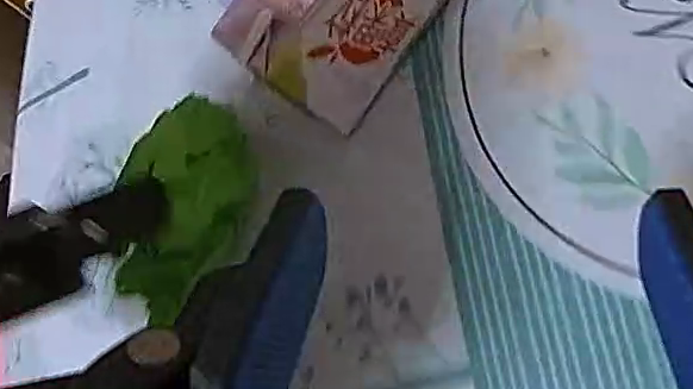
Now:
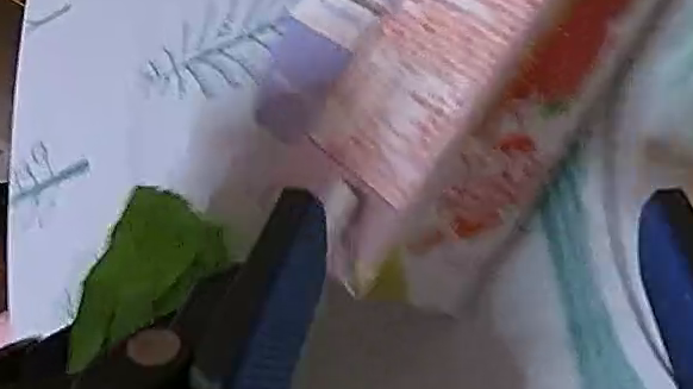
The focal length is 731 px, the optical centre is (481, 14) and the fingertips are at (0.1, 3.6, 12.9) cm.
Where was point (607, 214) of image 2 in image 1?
[459, 59]
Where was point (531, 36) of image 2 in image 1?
out of view
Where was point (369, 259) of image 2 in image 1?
[276, 58]
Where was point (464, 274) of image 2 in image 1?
[352, 95]
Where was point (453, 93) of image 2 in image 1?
out of view
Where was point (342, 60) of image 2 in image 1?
out of view
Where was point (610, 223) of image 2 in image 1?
[460, 66]
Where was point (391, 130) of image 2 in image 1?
out of view
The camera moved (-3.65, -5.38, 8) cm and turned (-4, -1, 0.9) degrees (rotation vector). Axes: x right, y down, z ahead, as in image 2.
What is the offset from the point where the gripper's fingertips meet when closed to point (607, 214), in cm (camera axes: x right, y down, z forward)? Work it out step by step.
Same point in image 1: (459, 59)
Lens distortion: small
Without the rotation = (459, 59) rotated by (4, 1, -0.9) degrees = (472, 8)
Disparity in y = 8 − 214 = -206 px
Pixels from centre = 8 − 14 = -6 px
Depth = (focal length × move down − pixels from centre × move ahead) / disparity = (731 × (-5.38) − (-6) × 8) / (-206) = (-3932.78 − (-48)) / (-206) = -3884.78 / (-206) = 18.9 cm
Right of the camera ≈ 3.4 cm
Down from the camera ≈ 5.3 cm
From the fingertips = (right, down, depth) − fingertips = (3.4, 5.3, 18.9) − (0.1, 3.6, 12.9) = (3.3, 1.7, 6.0) cm
Between the fingers? no
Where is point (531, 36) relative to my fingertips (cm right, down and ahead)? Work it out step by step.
Same point in image 1: out of view, so can't triangulate
Depth by eye ≈ 15.7 cm
Right of the camera = (x − centre x) × depth / focal length = (531 − 481) × 15.7 / 731 = 1.1 cm
Down from the camera = (y − centre y) × depth / focal length = (36 − 14) × 15.7 / 731 = 0.5 cm
From the fingertips = (right, down, depth) − fingertips = (1.1, 0.5, 15.7) − (0.1, 3.6, 12.9) = (1.0, -3.1, 2.8) cm
Between the fingers? no
